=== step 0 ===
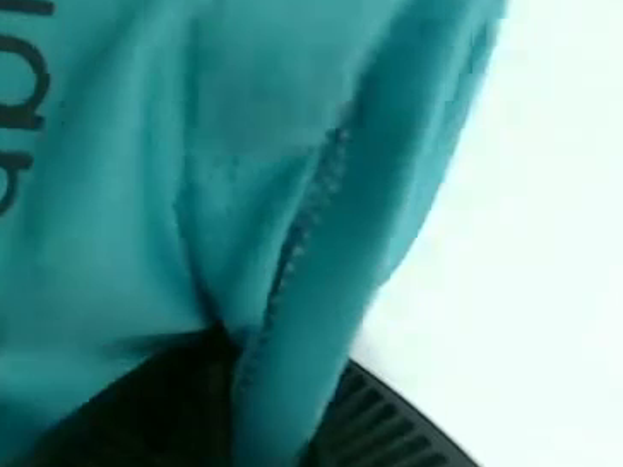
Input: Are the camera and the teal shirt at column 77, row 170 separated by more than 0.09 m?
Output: yep
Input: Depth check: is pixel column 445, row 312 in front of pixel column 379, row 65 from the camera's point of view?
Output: nope
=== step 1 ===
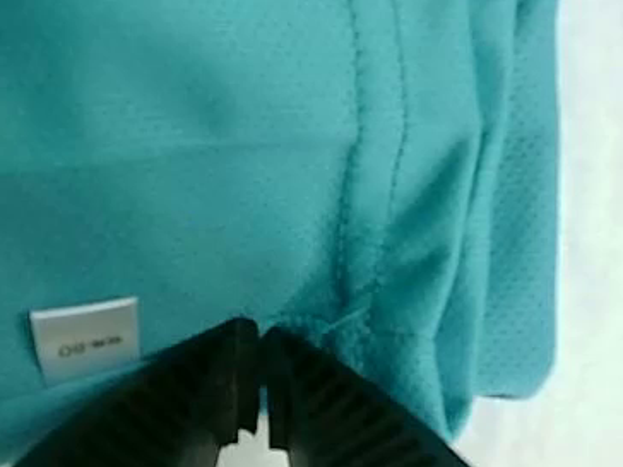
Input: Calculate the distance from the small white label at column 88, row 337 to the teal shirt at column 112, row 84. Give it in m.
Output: 0.041
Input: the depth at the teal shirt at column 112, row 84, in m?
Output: 0.110
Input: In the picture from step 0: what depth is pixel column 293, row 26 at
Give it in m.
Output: 0.111
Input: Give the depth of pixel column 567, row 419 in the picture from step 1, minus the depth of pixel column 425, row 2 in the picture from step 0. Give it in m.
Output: 0.022
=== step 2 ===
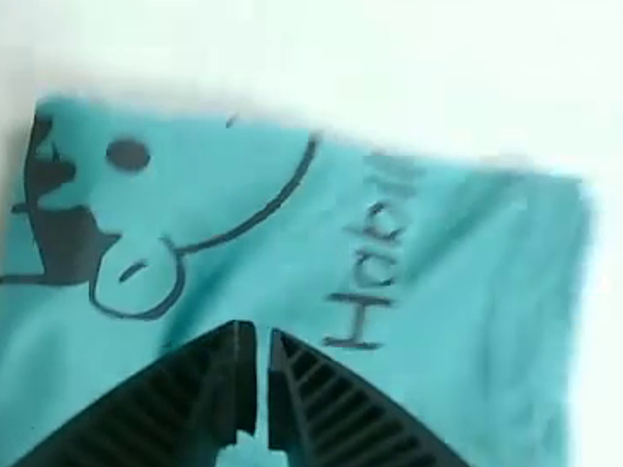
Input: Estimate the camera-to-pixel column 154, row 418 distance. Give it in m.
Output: 0.107
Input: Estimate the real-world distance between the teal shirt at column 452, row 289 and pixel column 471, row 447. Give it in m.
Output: 0.046
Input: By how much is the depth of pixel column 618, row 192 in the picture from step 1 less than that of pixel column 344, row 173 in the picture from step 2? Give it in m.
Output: 0.102
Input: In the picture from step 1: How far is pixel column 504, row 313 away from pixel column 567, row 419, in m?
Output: 0.025
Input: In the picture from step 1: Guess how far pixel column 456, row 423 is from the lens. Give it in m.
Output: 0.127
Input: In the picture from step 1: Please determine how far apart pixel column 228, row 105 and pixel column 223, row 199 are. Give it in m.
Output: 0.014
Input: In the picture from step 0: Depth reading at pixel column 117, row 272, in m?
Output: 0.120
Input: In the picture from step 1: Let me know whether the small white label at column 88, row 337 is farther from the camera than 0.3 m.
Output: nope
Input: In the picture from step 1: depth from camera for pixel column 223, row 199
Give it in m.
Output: 0.117
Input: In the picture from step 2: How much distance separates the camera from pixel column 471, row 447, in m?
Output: 0.223
